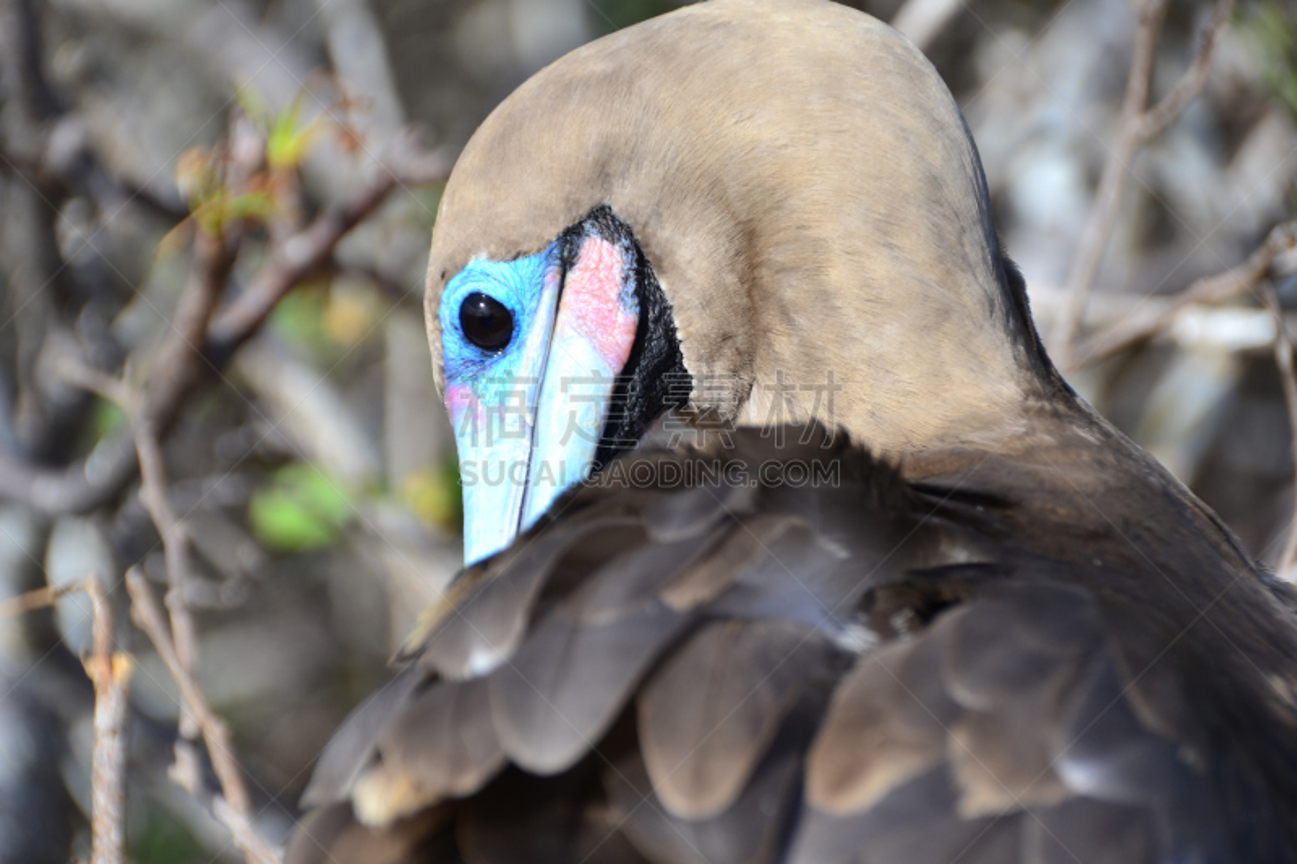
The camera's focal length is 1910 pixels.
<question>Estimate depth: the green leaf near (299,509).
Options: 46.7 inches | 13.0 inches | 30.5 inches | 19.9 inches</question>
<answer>19.9 inches</answer>
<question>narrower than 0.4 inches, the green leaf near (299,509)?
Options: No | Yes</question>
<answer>No</answer>
